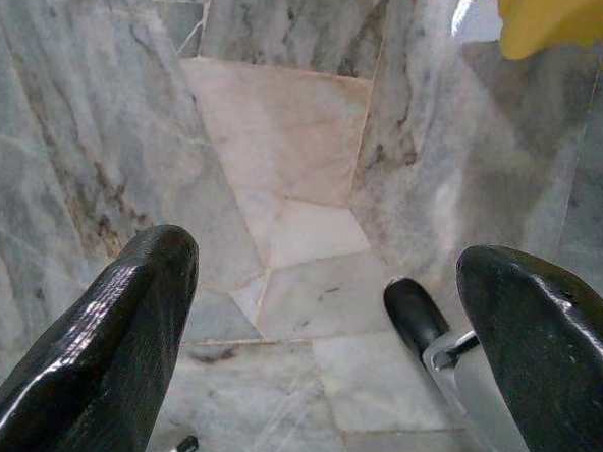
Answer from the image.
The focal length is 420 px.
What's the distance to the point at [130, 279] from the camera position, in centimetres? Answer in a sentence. Along the camera's viewing axis, the point at [130, 279] is 7.0 centimetres out.
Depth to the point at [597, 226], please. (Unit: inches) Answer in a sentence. In camera coordinates, the point at [597, 226] has a depth of 23.0 inches.
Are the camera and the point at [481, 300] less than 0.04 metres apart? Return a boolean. False
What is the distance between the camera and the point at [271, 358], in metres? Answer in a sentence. The camera sees the point at [271, 358] at a depth of 0.676 metres.
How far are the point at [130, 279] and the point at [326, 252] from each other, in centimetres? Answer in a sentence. Between the point at [130, 279] and the point at [326, 252], the distance is 59.3 centimetres.
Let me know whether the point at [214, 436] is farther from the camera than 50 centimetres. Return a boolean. True
